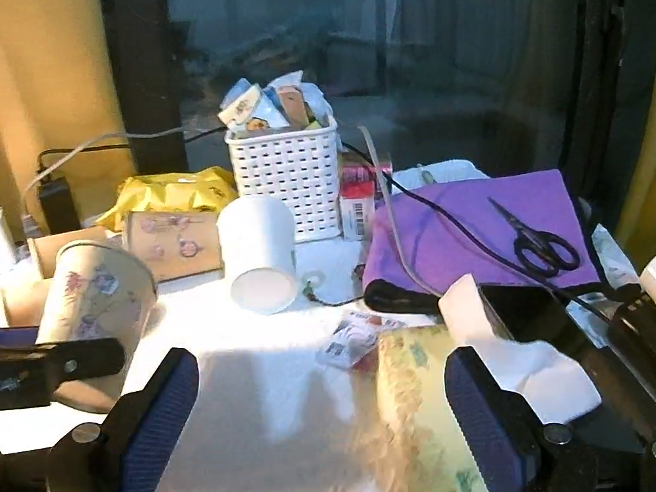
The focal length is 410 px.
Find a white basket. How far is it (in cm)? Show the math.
Pixel: (292, 168)
Edge pixels: (238, 191), (337, 177)
Size in pixels = √((337 - 238)² + (191 - 177)²) = 100 px
True size ≈ 9.3 cm
Distance from the camera = focal length · true size / size in pixels = 410 · 9.3 / 100 = 38.1 cm
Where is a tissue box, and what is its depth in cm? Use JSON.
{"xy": [172, 244], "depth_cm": 33.1}
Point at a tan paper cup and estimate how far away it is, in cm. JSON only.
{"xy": [103, 291], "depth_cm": 19.8}
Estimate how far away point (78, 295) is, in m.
0.190
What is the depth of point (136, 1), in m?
0.350
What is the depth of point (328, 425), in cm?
22.8
